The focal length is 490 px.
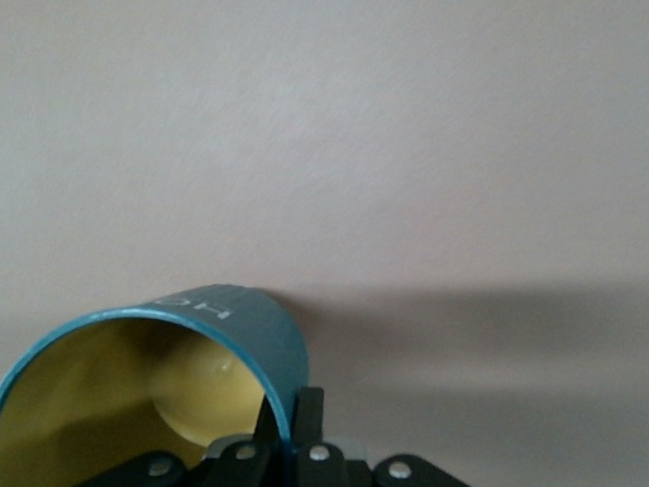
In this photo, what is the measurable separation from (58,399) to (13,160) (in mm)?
158

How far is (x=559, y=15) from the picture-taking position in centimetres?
21.6

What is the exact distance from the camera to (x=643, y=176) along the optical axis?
0.215 meters

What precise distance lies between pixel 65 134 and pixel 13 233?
0.062m

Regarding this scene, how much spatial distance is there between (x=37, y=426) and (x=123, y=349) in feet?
0.156

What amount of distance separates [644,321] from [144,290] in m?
0.242

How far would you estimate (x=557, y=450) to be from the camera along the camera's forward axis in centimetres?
22.9

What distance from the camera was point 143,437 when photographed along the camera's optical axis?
0.200 m

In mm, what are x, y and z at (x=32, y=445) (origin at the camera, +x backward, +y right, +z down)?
(-154, -92, 64)

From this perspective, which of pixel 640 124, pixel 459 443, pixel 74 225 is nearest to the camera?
pixel 640 124

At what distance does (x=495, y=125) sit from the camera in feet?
0.734

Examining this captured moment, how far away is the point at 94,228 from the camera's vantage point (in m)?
0.258

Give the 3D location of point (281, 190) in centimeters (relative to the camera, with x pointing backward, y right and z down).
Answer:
(-24.2, -2.1, -2.6)

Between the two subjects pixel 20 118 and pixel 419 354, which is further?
pixel 20 118

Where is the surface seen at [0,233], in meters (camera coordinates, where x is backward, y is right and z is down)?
(-0.268, -0.177, -0.006)

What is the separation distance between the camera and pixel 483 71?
0.223 metres

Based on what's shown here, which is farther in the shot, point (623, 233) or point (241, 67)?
point (241, 67)

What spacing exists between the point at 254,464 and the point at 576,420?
0.178 meters

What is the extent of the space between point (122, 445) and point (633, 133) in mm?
252

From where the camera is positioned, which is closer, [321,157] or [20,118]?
[321,157]

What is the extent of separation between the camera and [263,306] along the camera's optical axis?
0.217 metres

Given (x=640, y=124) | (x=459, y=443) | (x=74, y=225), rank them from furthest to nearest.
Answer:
1. (x=74, y=225)
2. (x=459, y=443)
3. (x=640, y=124)

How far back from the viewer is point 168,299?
0.181 metres
